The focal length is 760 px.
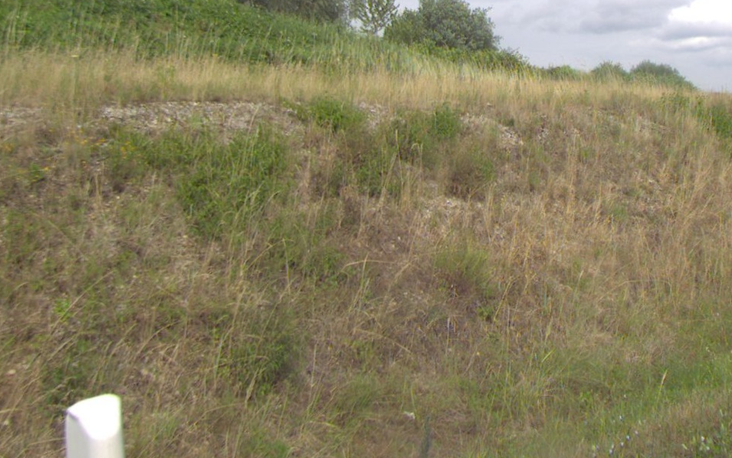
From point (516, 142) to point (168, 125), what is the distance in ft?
15.1

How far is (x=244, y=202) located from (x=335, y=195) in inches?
40.7

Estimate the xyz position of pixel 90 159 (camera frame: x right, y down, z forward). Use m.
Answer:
(-2.25, -0.56, 6.47)

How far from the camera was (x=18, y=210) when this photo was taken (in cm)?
582

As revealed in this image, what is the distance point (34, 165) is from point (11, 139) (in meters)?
0.45

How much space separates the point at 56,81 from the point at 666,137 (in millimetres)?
9325

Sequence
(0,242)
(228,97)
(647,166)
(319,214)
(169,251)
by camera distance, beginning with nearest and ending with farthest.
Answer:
(0,242)
(169,251)
(319,214)
(228,97)
(647,166)

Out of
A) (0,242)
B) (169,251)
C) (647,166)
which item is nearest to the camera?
(0,242)

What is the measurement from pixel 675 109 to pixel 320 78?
813cm

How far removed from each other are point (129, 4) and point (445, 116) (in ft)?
49.1

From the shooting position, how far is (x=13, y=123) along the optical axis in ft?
21.5

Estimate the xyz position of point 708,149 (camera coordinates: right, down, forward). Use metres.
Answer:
(6.09, -1.34, 12.98)

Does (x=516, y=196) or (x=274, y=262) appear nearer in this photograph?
(x=274, y=262)

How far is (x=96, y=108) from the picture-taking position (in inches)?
283

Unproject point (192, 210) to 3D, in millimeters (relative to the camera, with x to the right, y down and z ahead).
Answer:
(-1401, -153, 6397)

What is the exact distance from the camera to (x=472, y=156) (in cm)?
850

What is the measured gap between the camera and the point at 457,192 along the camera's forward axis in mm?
8218

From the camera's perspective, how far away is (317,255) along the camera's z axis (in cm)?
629

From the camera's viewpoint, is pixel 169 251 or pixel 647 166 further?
pixel 647 166

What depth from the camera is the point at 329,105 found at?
27.3 ft

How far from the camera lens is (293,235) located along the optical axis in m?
6.36

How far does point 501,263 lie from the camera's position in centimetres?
727

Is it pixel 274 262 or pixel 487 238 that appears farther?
pixel 487 238
